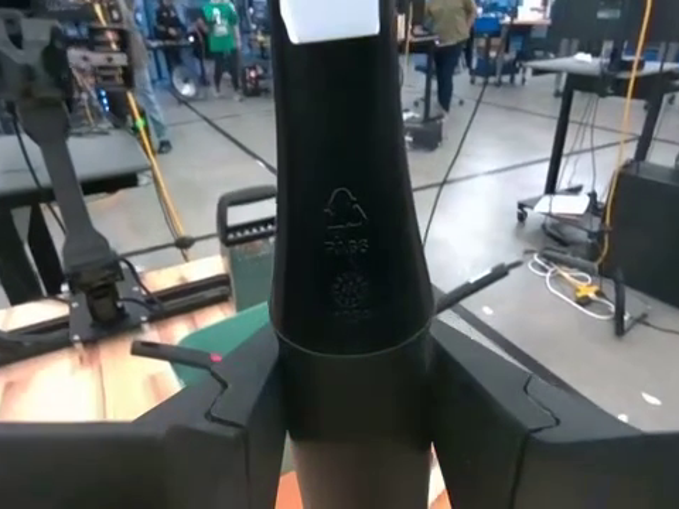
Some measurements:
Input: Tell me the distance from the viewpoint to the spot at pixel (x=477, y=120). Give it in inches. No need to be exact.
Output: ~218 in.
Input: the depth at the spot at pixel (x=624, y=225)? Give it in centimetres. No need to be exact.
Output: ~226 cm.
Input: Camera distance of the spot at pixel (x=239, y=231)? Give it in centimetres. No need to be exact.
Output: ~68 cm.
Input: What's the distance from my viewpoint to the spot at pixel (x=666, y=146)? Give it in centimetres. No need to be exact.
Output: ~340 cm.
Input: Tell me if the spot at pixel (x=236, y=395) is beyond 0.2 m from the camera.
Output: No.
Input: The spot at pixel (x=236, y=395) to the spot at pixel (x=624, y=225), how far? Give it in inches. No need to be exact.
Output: ~102 in.
